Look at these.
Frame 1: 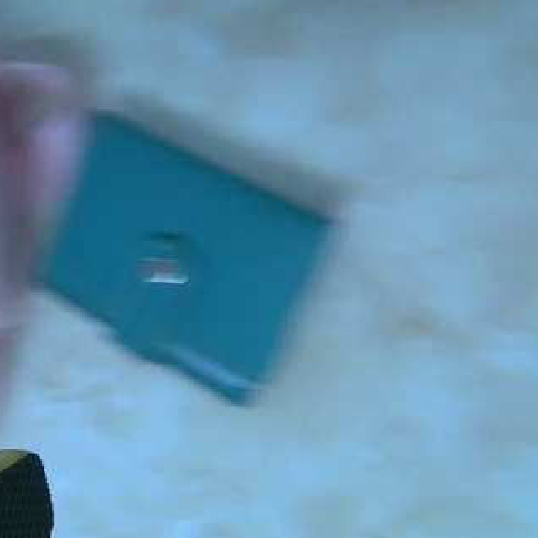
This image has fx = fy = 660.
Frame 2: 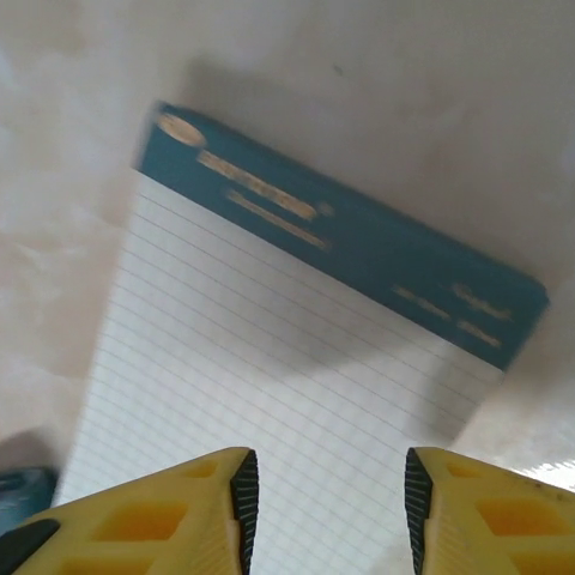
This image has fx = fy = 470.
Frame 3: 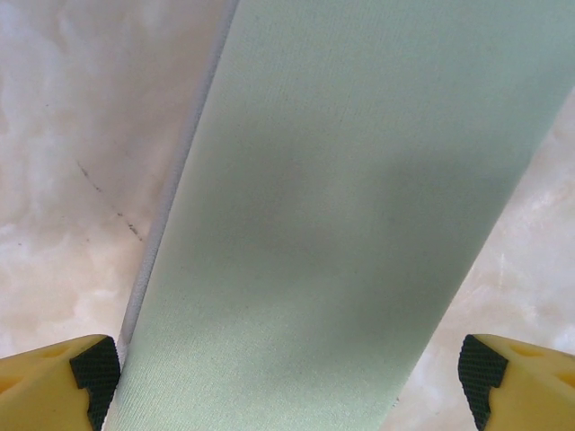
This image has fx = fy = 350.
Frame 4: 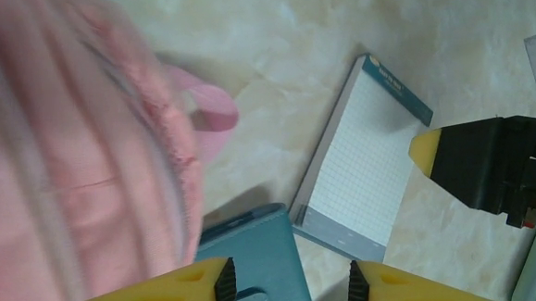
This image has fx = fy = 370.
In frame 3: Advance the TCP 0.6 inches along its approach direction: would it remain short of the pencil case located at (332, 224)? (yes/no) Yes
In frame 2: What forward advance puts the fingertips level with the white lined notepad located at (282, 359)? Projected onto the approach axis, the distance from the fingertips to the white lined notepad located at (282, 359) comes to 1.4 inches.
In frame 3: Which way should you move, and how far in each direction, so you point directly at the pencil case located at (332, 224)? Centering the claw on the pencil case located at (332, 224) means moving it 0.5 inches right and 0.9 inches up.
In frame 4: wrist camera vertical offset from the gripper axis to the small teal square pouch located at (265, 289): The up/down move of the end effector in its own frame that lines it up with the small teal square pouch located at (265, 289) is 4.7 inches down.
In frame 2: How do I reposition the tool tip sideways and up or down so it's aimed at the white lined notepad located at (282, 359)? The in-plane displacement between the gripper axis and the white lined notepad located at (282, 359) amounts to 0.5 inches left and 0.1 inches up.
